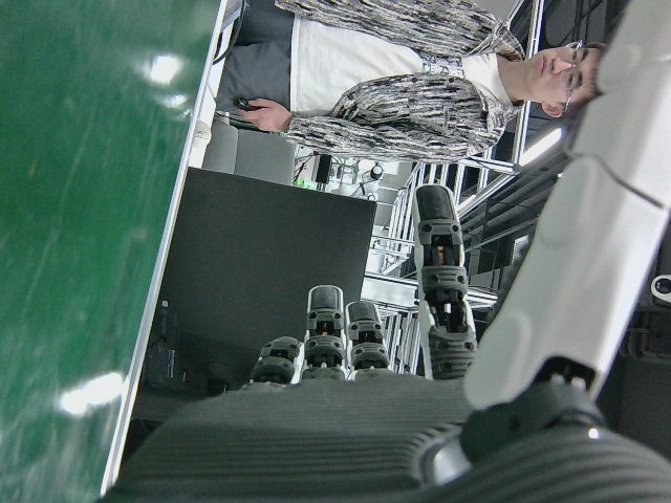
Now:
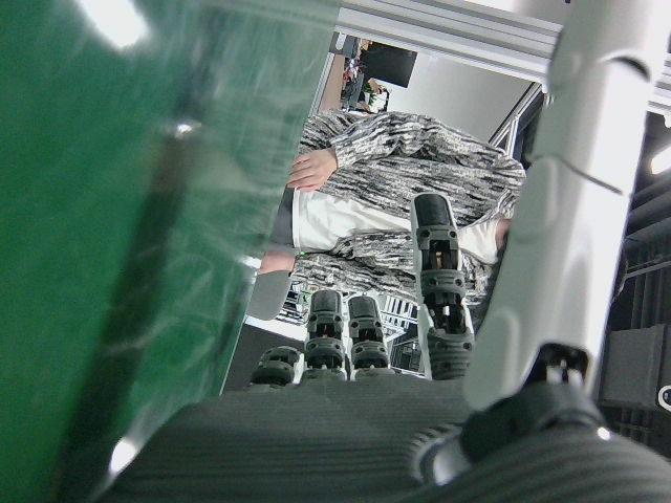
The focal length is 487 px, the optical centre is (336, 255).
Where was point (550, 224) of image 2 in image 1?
moved
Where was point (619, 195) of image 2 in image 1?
moved
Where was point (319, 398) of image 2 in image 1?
on the gripper
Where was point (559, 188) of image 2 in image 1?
moved
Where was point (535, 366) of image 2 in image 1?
moved
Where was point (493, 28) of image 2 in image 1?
out of view
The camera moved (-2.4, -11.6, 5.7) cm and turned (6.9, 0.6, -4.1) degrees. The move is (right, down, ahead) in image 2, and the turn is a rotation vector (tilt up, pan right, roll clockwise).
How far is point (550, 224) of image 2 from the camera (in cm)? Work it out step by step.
In image 1: it moved, so can't triangulate
Estimated depth ≈ 7.6 cm
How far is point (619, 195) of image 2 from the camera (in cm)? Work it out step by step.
In image 1: it moved, so can't triangulate
Estimated depth ≈ 7.6 cm
